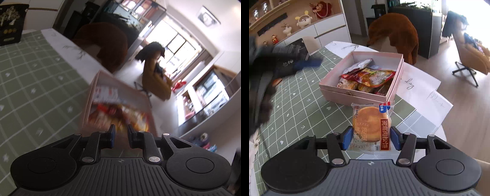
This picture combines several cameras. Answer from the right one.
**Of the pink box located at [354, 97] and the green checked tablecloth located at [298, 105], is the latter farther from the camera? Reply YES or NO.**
YES.

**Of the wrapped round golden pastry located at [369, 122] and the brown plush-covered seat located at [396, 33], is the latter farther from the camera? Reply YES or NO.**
YES.

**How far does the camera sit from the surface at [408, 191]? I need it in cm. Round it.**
Maybe 3 cm.

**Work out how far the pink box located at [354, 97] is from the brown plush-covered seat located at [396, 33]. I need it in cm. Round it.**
Looks like 81 cm.

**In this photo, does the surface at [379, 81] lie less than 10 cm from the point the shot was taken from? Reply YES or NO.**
NO.

